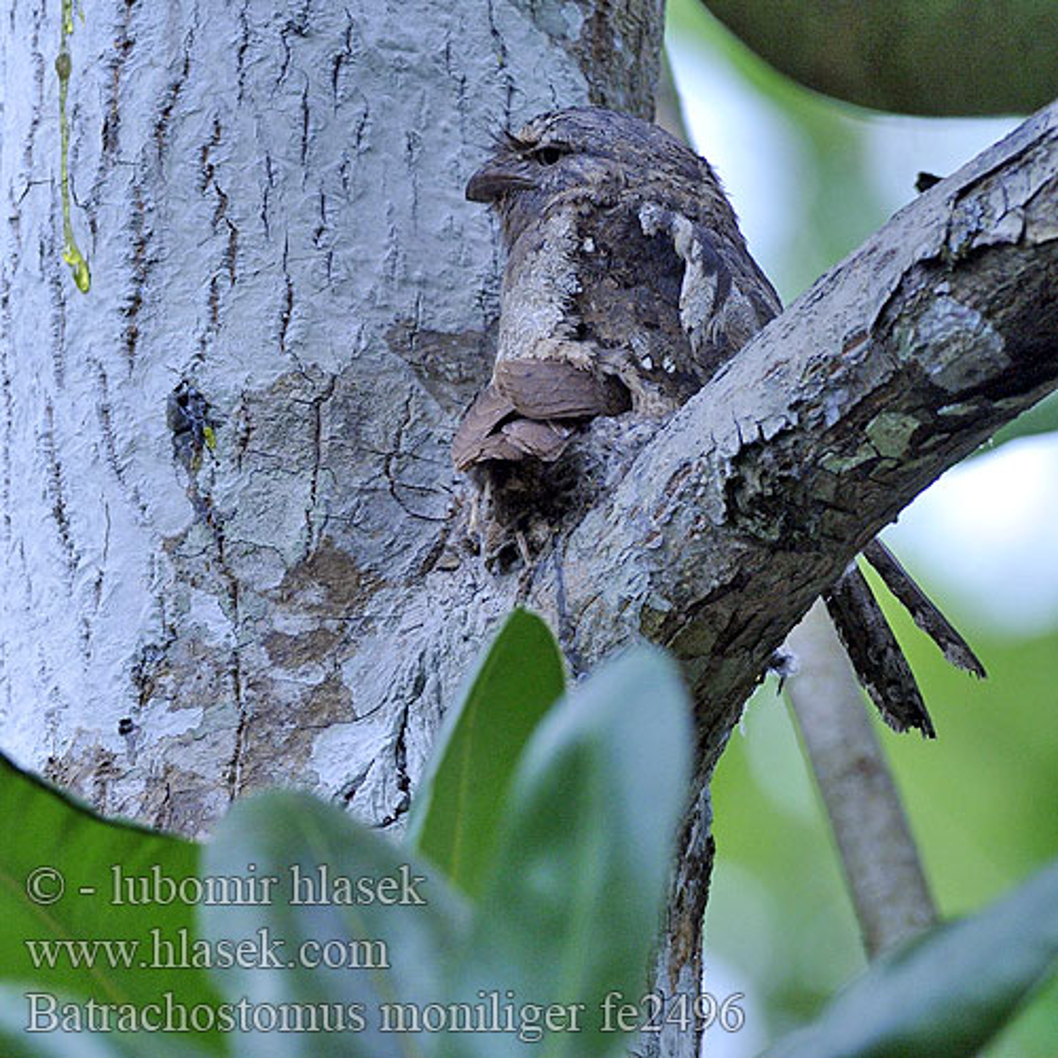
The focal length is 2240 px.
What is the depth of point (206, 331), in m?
0.620
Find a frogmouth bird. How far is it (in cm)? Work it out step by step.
Pixel: (644, 329)
Opposite edges: (504, 134), (932, 735)
Span in pixels = sqrt((932 - 504)^2 + (735 - 134)^2) = 738 px
Physical span: about 22.0 cm
Distance = focal length * physical span / span in pixels = 2240 * 22.0 / 738 = 66.8 cm
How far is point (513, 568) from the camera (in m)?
0.569
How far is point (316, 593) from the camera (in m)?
0.602
